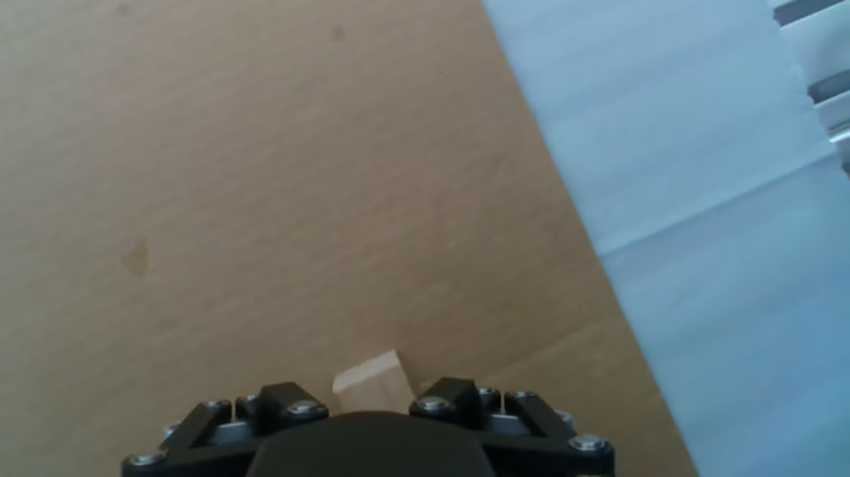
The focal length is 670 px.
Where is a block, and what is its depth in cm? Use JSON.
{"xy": [373, 379], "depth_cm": 26.5}
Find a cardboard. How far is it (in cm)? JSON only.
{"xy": [242, 166], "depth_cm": 29.4}
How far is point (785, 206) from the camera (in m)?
0.311
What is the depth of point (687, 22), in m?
0.312
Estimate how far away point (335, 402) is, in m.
0.291
